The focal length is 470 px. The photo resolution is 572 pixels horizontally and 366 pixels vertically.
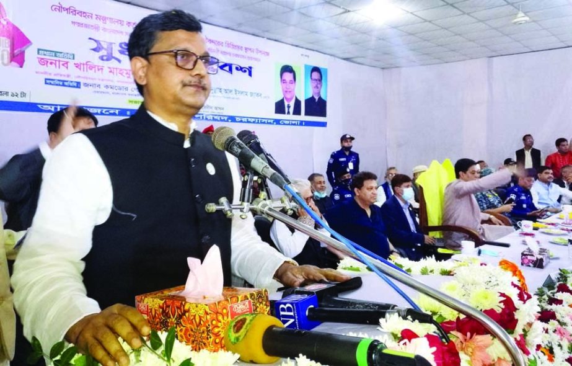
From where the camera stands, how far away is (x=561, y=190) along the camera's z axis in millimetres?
6273

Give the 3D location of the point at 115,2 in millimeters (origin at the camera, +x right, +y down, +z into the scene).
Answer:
(-1724, -1827, 4719)

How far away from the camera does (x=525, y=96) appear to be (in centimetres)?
845

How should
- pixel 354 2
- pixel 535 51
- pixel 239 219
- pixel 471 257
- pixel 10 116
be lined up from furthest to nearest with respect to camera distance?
pixel 535 51 > pixel 354 2 > pixel 10 116 > pixel 471 257 > pixel 239 219

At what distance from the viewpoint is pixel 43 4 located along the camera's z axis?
403 centimetres

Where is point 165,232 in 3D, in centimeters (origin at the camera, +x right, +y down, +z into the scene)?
(-36, 15, 138)

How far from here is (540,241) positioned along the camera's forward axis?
3393 millimetres

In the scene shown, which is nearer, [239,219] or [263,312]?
[263,312]

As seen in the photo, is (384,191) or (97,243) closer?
(97,243)

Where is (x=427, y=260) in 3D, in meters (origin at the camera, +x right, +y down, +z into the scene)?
(0.57, 0.31, 1.88)

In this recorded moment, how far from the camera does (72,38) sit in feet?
13.9

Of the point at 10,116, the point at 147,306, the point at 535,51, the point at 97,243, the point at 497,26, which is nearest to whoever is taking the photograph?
the point at 147,306

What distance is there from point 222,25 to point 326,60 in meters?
2.49

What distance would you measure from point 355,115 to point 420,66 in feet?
6.22

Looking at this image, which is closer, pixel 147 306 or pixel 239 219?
pixel 147 306

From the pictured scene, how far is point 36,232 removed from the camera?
1104mm

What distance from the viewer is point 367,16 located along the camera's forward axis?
5.90 metres

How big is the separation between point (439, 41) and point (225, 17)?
12.0 feet

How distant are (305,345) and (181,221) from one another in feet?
2.61

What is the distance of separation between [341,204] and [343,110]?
15.6ft

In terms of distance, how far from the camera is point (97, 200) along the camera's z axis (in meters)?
1.24

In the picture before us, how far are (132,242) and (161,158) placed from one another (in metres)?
0.28

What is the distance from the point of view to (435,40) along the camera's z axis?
23.9ft
